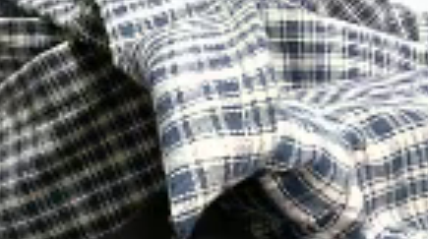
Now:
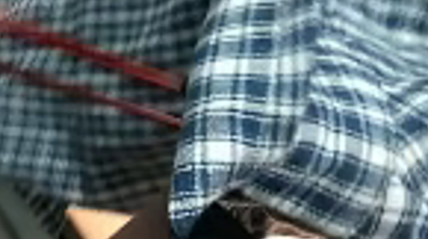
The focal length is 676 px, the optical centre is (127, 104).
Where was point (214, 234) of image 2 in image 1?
on the gripper
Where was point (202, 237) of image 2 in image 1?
on the gripper
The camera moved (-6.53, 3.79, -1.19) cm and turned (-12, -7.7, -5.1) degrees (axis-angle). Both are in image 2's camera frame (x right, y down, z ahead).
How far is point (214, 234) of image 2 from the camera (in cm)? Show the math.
Match in image 1: it moves with the camera, so can't triangulate
Depth ≈ 13.5 cm
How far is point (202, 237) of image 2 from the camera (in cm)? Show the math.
Match in image 1: it moves with the camera, so can't triangulate
Depth ≈ 13.6 cm
